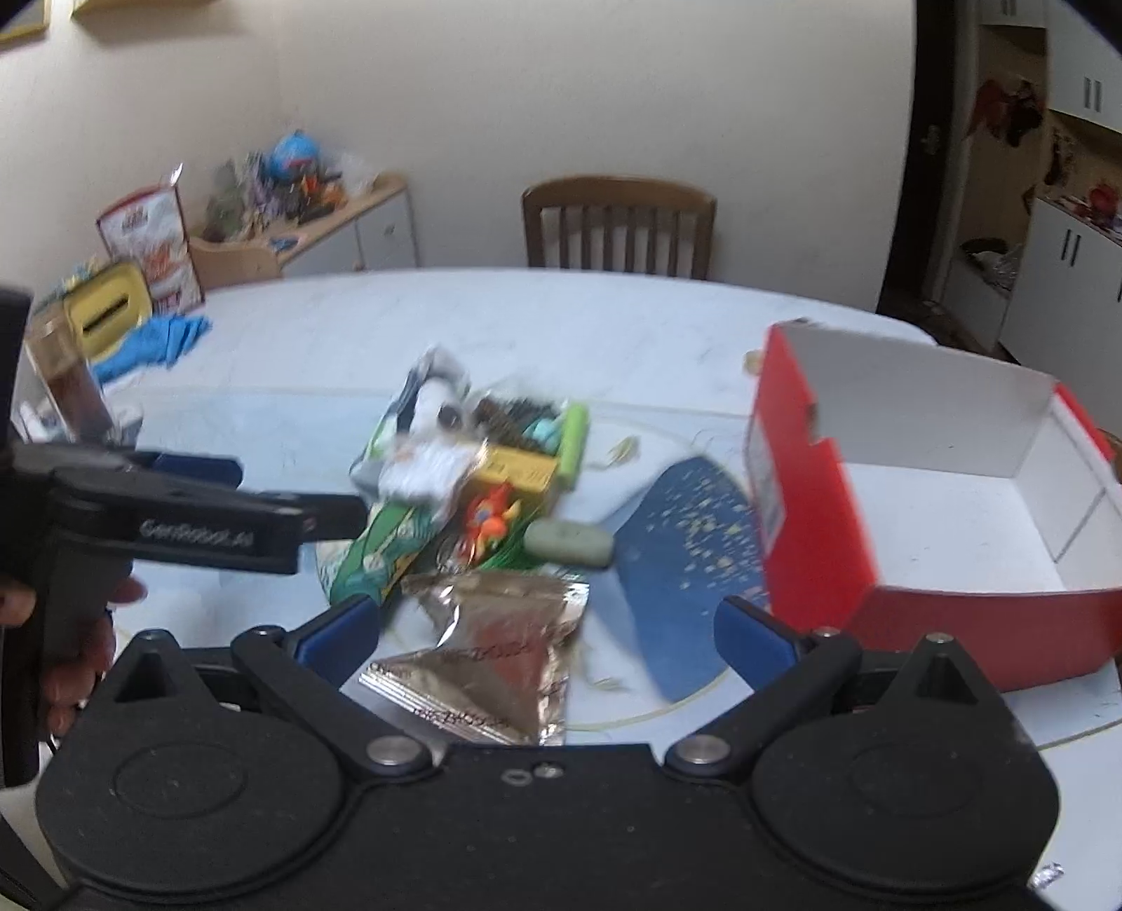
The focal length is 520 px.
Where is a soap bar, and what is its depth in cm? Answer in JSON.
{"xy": [551, 539], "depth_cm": 30.3}
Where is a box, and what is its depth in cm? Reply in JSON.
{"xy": [929, 488], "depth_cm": 33.4}
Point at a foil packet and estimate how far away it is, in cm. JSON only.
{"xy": [492, 681], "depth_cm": 22.1}
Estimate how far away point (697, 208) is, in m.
1.04
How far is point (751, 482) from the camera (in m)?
0.35
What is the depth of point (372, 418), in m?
0.43
